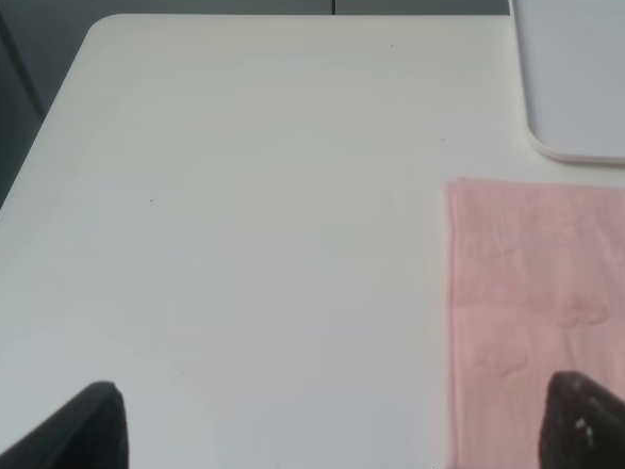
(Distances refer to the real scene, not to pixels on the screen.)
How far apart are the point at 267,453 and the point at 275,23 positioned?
43.7 cm

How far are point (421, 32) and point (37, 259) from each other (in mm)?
410

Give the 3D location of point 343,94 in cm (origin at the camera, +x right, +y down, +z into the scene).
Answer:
(2.8, -12.5, 58.0)

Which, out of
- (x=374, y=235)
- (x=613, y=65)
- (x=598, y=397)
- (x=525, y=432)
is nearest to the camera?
(x=598, y=397)

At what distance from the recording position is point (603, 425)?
0.302 ft

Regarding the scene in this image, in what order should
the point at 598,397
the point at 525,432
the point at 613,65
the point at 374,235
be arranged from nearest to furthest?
the point at 598,397 → the point at 525,432 → the point at 374,235 → the point at 613,65

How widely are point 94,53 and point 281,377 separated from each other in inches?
15.37

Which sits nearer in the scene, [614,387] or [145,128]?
[614,387]

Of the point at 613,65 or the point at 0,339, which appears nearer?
the point at 0,339

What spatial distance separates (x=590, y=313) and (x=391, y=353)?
0.14m

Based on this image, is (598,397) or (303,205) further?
(303,205)

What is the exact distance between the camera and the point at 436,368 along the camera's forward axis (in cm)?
40.5

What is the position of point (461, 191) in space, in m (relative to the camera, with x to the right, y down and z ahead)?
(0.116, -0.033, 0.506)

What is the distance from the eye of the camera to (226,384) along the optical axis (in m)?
0.40

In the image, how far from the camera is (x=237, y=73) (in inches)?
23.66

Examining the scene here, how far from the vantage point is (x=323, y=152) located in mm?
533

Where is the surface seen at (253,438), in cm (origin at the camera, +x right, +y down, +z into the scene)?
(-3.4, 11.8, 37.6)

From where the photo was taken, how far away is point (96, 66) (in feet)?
1.99

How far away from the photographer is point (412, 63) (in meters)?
0.61

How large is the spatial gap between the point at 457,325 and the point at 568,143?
0.688 feet

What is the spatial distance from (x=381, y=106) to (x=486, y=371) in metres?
0.26

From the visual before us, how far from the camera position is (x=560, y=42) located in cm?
62.5

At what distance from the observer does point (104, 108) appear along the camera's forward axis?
56.9cm
